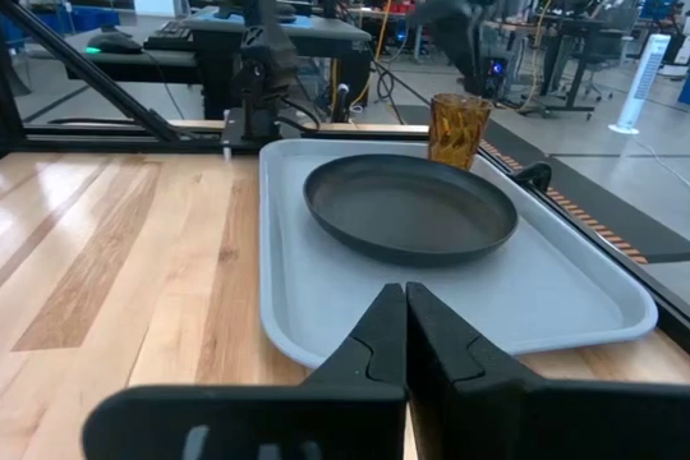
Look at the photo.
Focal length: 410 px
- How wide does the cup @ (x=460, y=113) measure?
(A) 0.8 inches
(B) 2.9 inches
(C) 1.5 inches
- B
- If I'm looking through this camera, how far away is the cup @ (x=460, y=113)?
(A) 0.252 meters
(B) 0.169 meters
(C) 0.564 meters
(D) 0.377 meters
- C
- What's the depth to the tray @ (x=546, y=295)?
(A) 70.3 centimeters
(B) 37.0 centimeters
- B
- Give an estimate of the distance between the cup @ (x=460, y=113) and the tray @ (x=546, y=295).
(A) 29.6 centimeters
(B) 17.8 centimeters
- A
